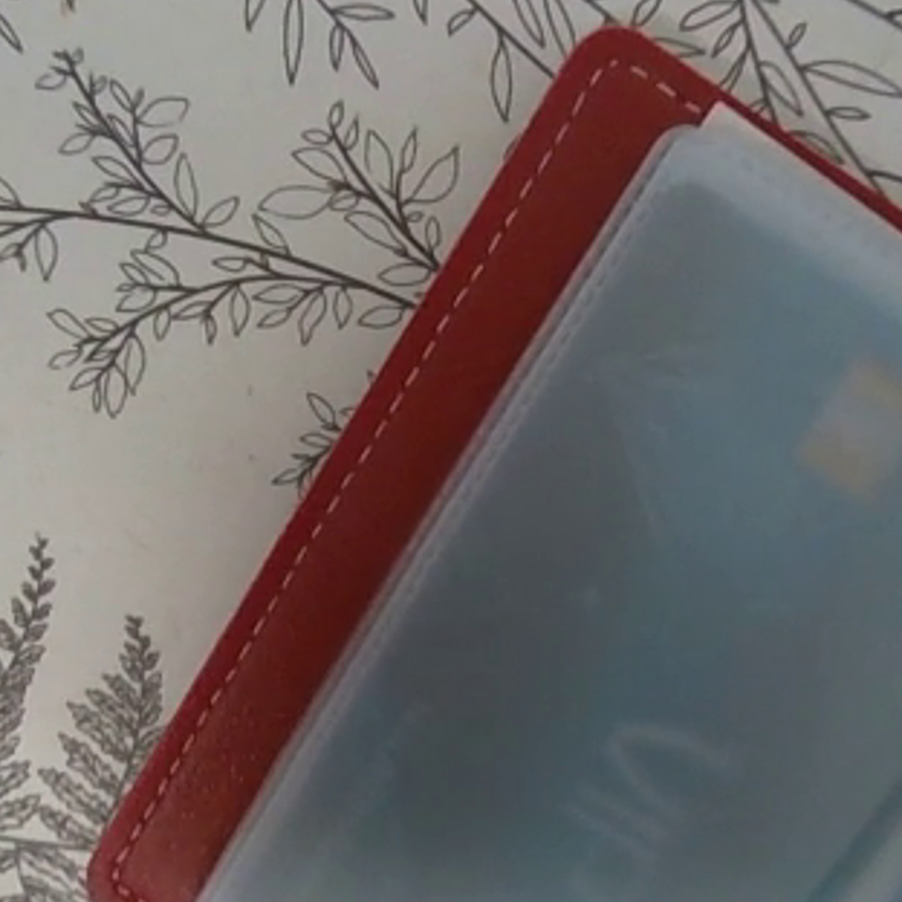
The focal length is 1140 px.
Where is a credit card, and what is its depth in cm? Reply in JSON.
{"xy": [727, 582], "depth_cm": 11.1}
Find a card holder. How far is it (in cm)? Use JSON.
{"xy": [437, 437], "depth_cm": 11.3}
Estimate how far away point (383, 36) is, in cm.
11.1
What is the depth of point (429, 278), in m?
0.115
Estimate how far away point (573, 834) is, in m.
0.117
